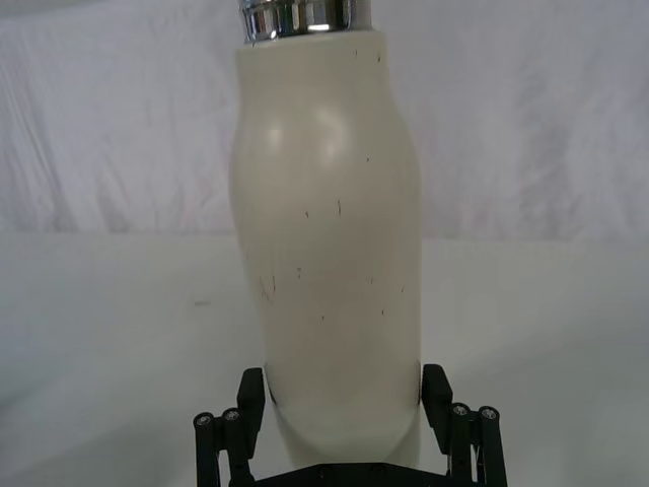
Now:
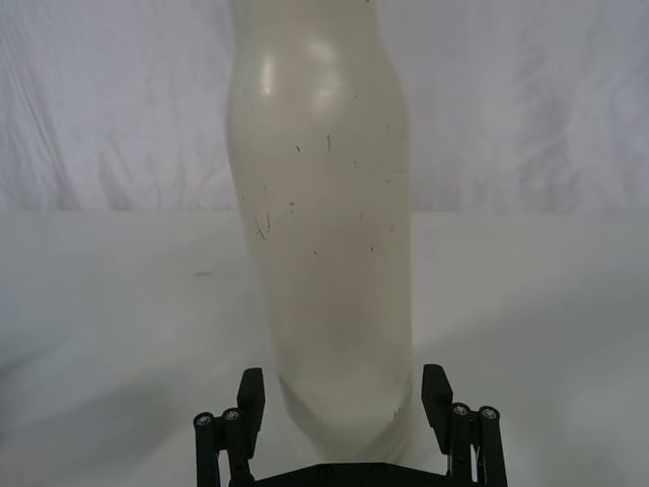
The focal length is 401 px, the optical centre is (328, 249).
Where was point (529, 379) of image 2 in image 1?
[537, 426]
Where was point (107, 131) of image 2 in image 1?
[106, 153]
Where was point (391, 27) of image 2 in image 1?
[392, 56]
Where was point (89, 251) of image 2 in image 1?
[84, 276]
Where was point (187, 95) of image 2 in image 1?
[186, 119]
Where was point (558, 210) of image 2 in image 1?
[558, 238]
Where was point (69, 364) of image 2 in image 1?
[60, 403]
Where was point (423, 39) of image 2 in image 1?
[423, 68]
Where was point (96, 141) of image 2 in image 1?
[95, 163]
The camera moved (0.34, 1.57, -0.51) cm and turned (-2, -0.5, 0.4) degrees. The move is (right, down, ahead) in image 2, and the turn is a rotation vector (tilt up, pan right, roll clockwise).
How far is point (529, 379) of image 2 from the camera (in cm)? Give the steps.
In image 1: (537, 426)
Lens distortion: small
Corrected for the turn = (537, 426) rotated by (2, 0.5, -0.4) degrees = (540, 409)
Shift in y = 409 - 379 = 30 px
Pixels from centre = 409 - 249 = 160 px
Depth = (focal length × move down - pixels from centre × move ahead) / shift = (401 × 1.57 - 160 × (-0.51)) / 30 = (629.57 - (-81.6)) / 30 = 711.17 / 30 = 23.7 cm
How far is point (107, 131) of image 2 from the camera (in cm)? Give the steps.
In image 1: (106, 153)
Lens distortion: small
Corrected for the turn = (106, 153) rotated by (2, 0.5, -0.4) degrees = (108, 140)
Shift in y = 140 - 131 = 9 px, too small to triangulate
Depth ≈ 62.0 cm
